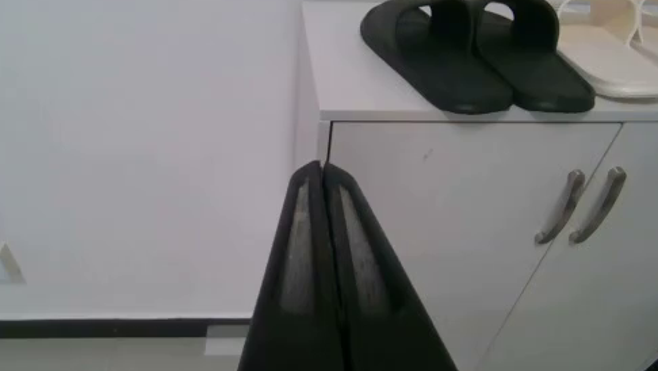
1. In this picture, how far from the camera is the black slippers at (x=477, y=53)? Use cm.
approximately 36.9 centimeters
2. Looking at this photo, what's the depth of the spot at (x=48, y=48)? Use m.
approximately 0.484 meters
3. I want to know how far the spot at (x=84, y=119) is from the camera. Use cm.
approximately 54.5 centimeters
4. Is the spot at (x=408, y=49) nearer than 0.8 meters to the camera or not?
yes
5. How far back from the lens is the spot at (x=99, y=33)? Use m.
approximately 0.483 meters
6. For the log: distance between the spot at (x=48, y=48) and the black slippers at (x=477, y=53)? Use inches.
approximately 18.4 inches
